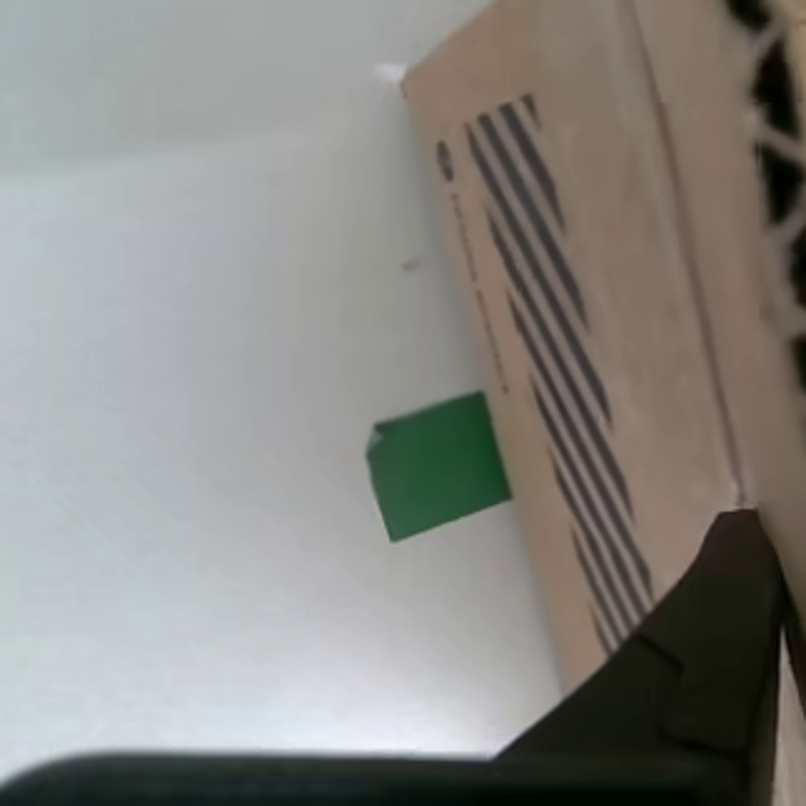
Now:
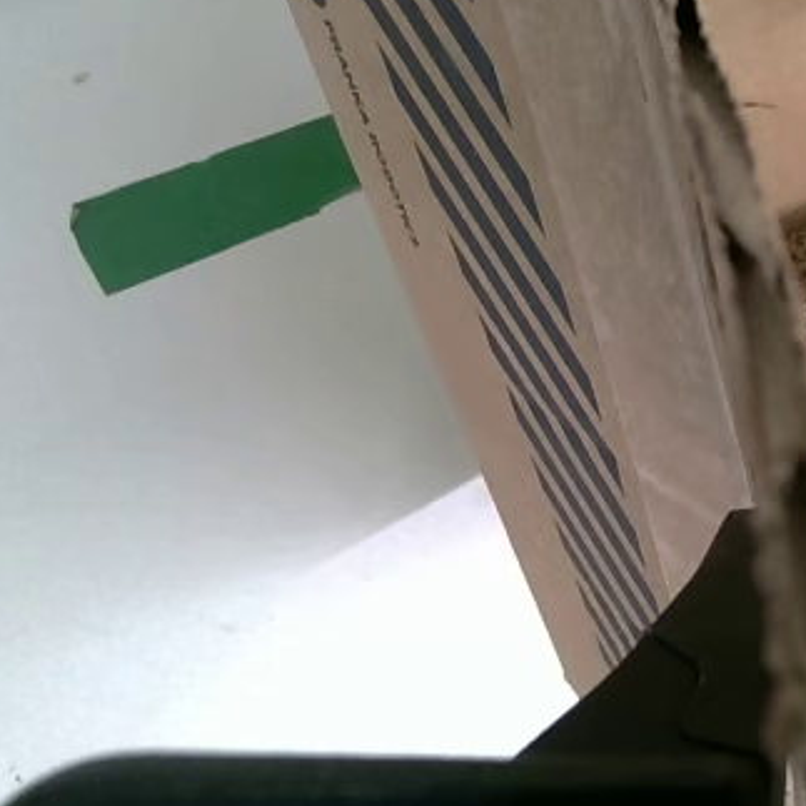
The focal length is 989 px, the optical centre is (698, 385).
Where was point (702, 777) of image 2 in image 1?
on the gripper
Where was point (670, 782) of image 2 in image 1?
on the gripper
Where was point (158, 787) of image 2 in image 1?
on the gripper
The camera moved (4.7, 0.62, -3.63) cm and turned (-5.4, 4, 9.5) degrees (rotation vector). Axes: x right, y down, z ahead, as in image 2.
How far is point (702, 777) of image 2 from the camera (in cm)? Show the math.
In image 1: it moves with the camera, so can't triangulate
Depth ≈ 3.4 cm
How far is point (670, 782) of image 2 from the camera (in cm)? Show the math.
In image 1: it moves with the camera, so can't triangulate
Depth ≈ 3.4 cm
